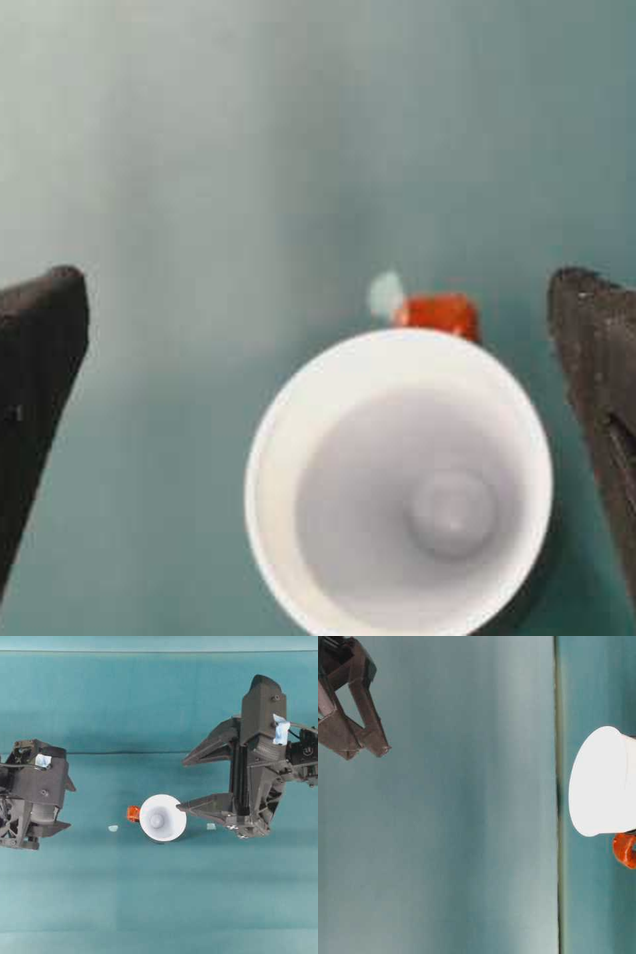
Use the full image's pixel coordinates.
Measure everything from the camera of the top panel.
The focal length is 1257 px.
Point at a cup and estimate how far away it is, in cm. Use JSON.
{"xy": [399, 491], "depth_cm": 38.7}
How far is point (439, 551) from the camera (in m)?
0.384
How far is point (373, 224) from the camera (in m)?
0.442
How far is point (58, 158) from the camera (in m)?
0.472
